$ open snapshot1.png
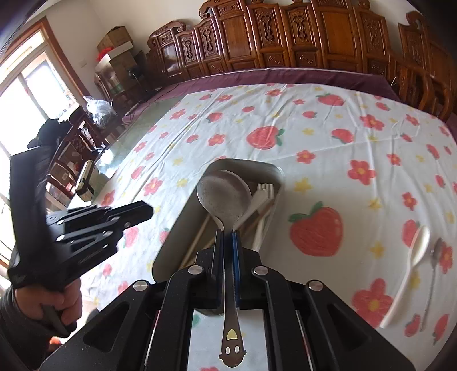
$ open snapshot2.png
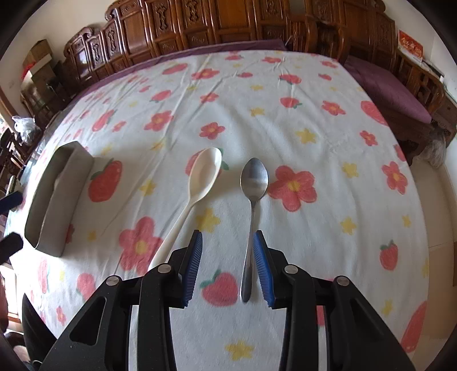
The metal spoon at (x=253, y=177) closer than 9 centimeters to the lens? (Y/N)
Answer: N
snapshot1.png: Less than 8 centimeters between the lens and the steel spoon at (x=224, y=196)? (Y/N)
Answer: N
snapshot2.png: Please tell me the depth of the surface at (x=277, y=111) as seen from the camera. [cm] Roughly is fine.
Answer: 24
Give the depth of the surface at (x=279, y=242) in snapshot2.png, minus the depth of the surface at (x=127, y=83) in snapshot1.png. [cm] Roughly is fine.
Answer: -119
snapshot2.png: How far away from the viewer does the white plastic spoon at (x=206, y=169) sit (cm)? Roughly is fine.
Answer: 19
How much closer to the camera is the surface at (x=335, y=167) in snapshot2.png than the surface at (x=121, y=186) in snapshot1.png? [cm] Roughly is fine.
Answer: 25
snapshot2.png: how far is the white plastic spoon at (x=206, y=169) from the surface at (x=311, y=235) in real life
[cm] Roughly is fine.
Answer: 13
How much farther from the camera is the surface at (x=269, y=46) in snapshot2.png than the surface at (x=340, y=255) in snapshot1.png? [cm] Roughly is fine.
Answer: 49
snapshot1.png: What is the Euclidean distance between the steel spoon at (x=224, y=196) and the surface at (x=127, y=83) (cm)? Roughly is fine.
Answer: 194
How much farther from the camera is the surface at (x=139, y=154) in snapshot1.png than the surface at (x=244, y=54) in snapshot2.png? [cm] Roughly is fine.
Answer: 12
